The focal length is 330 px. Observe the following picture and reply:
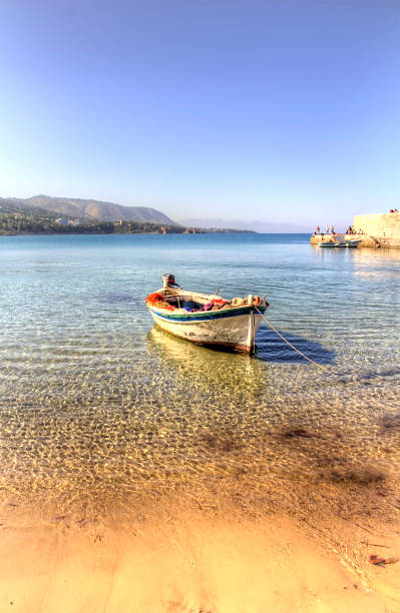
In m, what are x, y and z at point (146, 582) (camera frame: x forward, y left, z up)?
(4.12, 0.65, -3.40)

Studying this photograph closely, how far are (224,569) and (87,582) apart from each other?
171 cm

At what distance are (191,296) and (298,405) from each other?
32.4 ft

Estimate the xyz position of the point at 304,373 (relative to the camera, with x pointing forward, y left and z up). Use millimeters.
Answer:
(11250, -3504, -2240)

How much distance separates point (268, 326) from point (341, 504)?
11517mm

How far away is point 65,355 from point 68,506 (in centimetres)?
775

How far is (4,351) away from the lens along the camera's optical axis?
12.8m

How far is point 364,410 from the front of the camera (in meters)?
8.71

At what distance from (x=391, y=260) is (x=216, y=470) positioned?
171 ft

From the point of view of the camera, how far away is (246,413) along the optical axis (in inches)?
342

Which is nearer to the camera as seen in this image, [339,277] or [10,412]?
[10,412]

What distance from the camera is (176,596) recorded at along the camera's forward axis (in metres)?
3.94

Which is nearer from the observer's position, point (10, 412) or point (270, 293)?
point (10, 412)

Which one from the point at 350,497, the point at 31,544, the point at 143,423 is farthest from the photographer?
the point at 143,423

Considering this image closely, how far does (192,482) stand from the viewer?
6062 mm

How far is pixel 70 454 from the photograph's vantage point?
22.7 ft

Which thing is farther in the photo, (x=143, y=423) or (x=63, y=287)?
(x=63, y=287)

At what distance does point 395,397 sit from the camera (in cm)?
940

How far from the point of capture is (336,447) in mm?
7133

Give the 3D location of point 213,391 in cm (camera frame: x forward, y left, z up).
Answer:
(1007, -39, -255)

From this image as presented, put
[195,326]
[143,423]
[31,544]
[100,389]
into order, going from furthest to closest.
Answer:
[195,326]
[100,389]
[143,423]
[31,544]

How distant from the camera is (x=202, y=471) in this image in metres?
6.37

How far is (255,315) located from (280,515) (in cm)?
780
